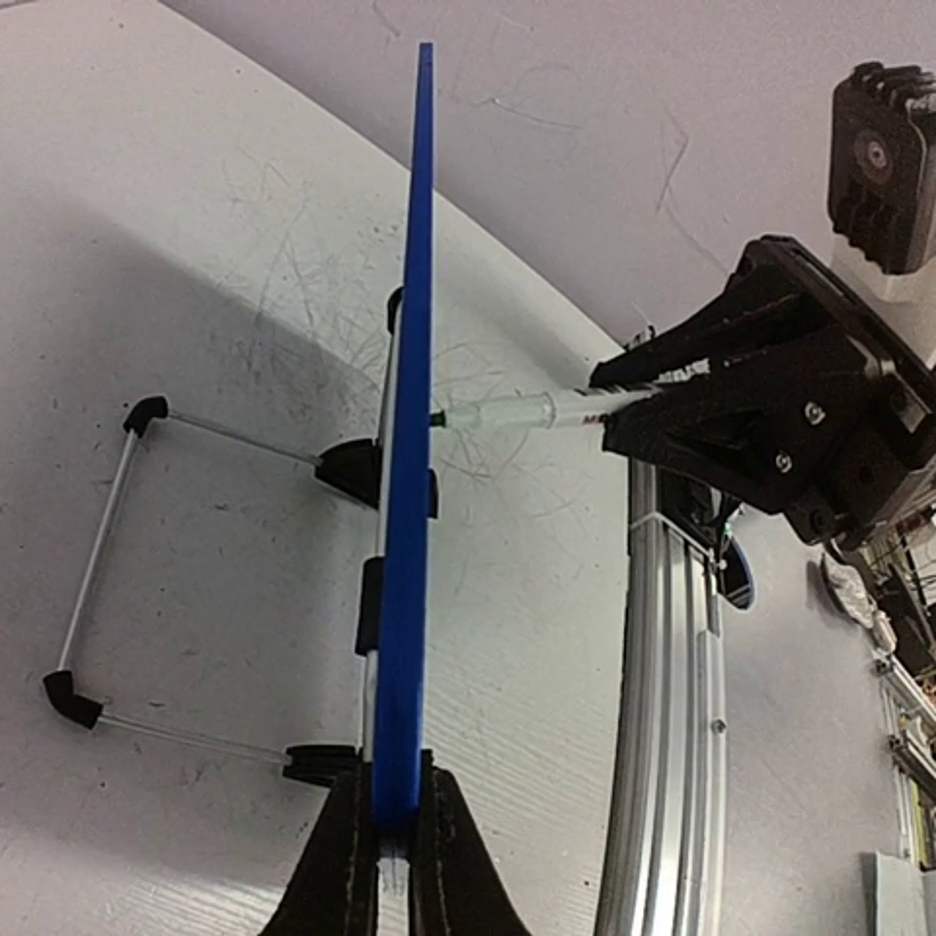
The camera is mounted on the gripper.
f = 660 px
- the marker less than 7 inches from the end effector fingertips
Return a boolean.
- true
